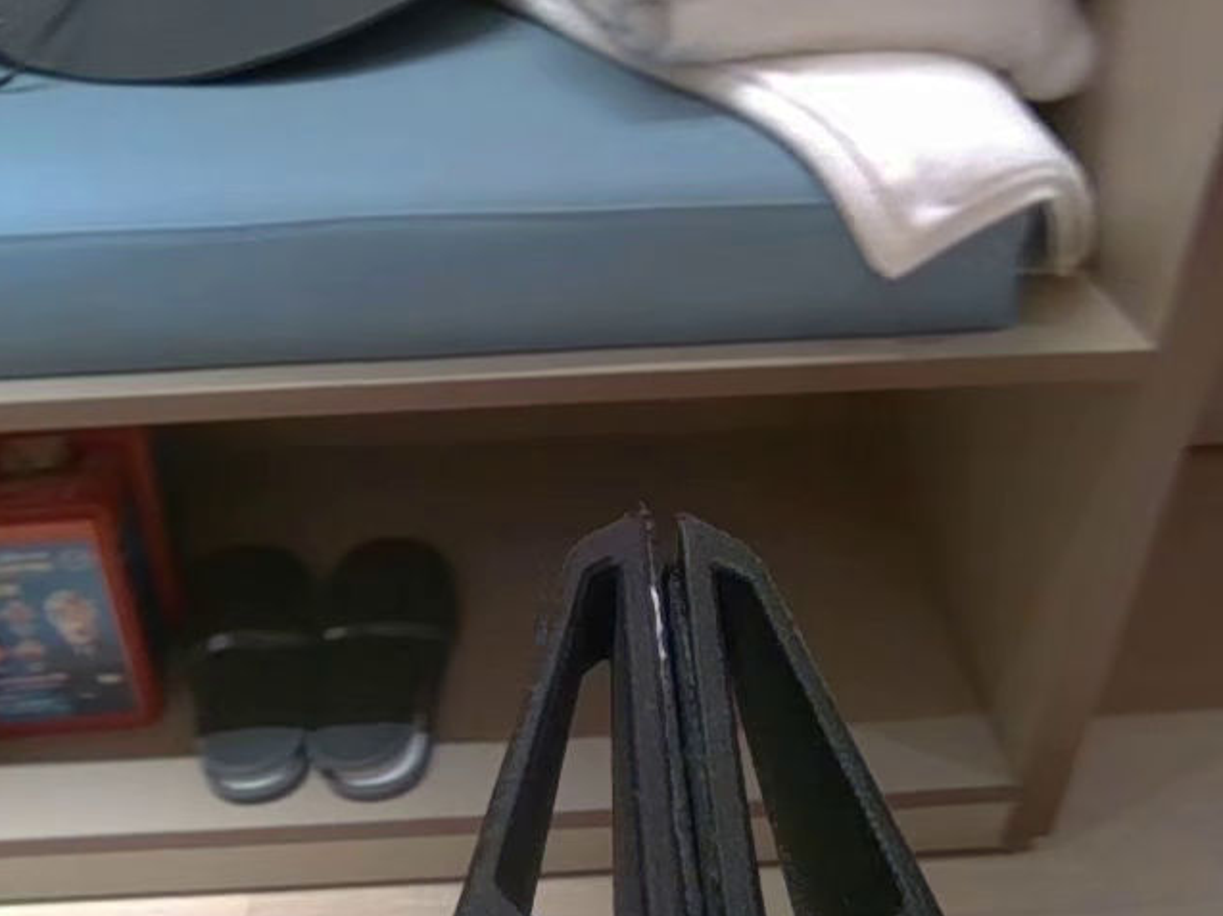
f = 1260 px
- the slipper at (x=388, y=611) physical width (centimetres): 9.7
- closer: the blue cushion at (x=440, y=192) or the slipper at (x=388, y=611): blue cushion
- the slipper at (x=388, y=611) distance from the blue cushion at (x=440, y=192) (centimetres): 42.9
